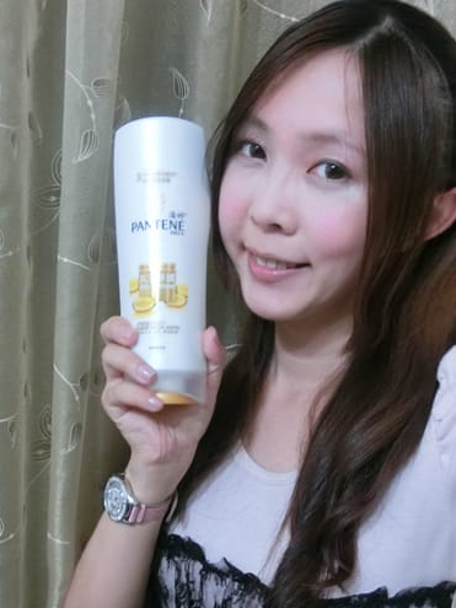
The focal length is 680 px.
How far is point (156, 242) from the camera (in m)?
0.467
